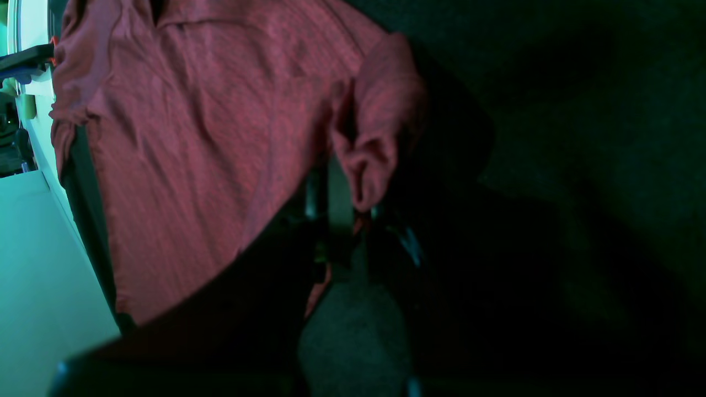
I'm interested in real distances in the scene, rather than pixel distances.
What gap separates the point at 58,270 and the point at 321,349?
0.81 meters

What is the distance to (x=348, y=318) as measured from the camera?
0.461ft

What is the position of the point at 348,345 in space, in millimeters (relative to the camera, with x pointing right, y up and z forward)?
(-3, -71, 147)

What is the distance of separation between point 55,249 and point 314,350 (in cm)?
82.2

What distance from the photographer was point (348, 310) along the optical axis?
13.9 centimetres

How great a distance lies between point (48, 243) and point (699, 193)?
978 millimetres

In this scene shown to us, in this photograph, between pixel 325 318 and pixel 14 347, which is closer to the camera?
pixel 325 318

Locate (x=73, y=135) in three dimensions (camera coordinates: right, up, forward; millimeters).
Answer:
(-348, 78, 370)

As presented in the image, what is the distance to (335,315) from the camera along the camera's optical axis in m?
0.15

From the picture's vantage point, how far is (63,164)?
1.378ft

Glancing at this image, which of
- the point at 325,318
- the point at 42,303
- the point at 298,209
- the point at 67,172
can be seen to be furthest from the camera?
the point at 42,303

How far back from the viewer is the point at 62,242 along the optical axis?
682 millimetres

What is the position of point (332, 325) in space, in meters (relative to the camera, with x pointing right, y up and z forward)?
(-0.011, -0.063, 0.150)

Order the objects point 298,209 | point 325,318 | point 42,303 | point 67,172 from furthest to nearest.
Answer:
point 42,303 > point 67,172 > point 325,318 > point 298,209

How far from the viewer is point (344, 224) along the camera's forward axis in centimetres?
8.8

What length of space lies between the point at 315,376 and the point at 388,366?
2.53 inches

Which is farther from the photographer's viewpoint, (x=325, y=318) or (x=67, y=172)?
(x=67, y=172)

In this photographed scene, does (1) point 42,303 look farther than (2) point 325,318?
Yes

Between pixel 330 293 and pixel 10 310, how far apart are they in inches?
33.27

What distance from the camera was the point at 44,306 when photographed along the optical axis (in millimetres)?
623

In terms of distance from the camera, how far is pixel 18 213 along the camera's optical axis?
67.1 cm

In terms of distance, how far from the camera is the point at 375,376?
0.458 ft

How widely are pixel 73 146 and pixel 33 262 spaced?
0.47 m
